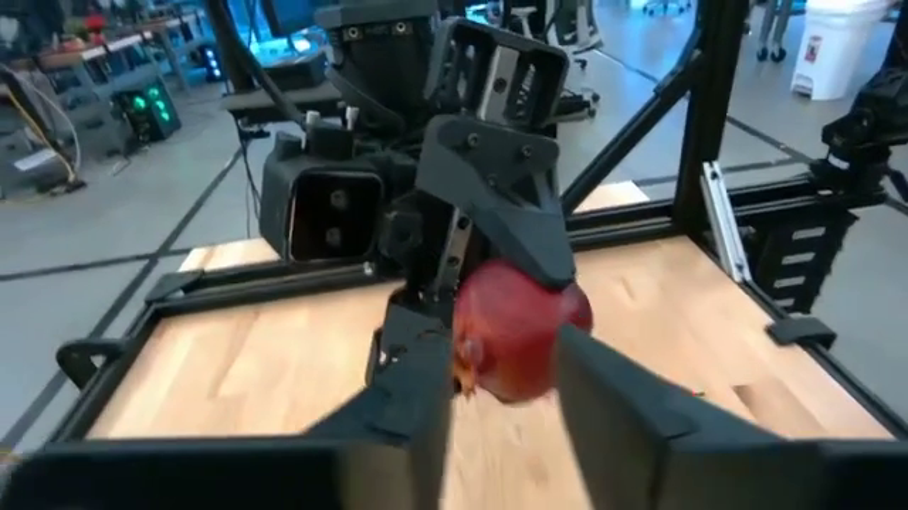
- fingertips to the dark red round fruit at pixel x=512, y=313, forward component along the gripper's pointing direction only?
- 27 millimeters
